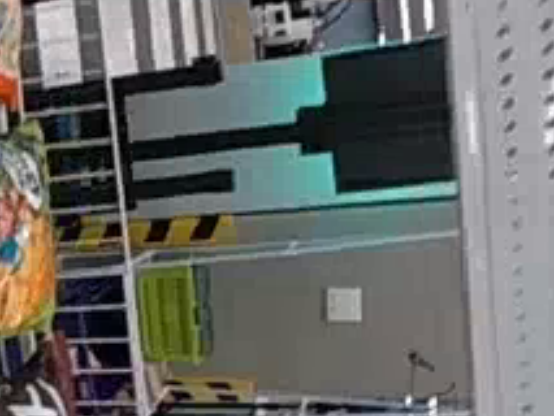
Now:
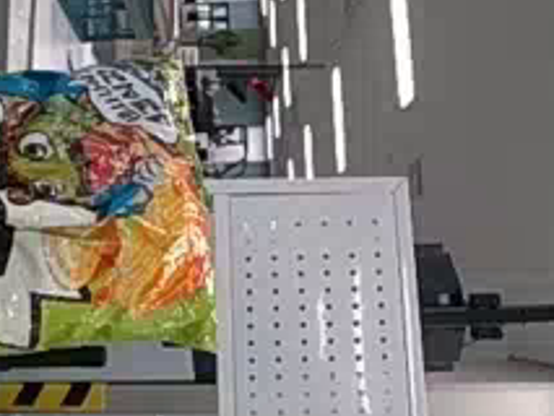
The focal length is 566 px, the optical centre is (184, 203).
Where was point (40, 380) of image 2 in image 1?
[167, 217]
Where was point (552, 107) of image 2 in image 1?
out of view
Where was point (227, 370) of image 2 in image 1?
[466, 70]
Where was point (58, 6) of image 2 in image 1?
out of view
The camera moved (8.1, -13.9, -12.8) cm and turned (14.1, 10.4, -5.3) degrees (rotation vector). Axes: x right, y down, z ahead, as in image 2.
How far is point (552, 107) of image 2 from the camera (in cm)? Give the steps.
Match in image 1: out of view, so can't triangulate
Estimated depth ≈ 240.3 cm
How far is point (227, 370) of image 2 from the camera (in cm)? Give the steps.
Match in image 1: (466, 70)
Lens distortion: small
Without the rotation = (466, 70) rotated by (-14.1, -10.4, 5.3) degrees = (346, 236)
Parallax in y = 236 - 370 = -134 px
Pixels from centre = 236 - 203 = 33 px
Depth = (focal length × move down - pixels from centre × move ahead) / parallax = (566 × (-13.9) - 33 × (-12.8)) / (-134) = (-7867.4 - (-422.4)) / (-134) = -7445 / (-134) = 55.6 cm
